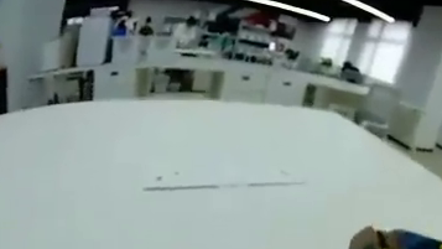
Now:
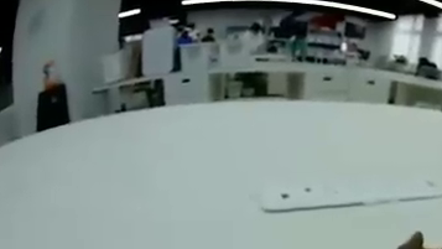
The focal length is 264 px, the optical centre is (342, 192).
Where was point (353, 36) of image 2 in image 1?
[282, 36]
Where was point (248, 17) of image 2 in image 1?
[186, 9]
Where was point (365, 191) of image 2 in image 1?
[224, 178]
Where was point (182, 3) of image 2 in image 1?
out of view
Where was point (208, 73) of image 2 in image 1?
[135, 68]
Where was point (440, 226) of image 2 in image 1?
[276, 205]
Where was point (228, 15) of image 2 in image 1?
[167, 5]
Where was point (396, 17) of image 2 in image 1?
[330, 20]
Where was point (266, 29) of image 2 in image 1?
[202, 22]
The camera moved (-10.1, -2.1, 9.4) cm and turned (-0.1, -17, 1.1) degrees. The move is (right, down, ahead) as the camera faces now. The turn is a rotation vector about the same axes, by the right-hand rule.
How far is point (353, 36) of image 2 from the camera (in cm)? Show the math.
Same point in image 1: (282, 36)
Lens distortion: too large to triangulate
Estimated depth: about 469.0 cm
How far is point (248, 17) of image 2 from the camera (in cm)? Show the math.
Same point in image 1: (186, 9)
Lens distortion: too large to triangulate
Estimated depth: about 512.7 cm
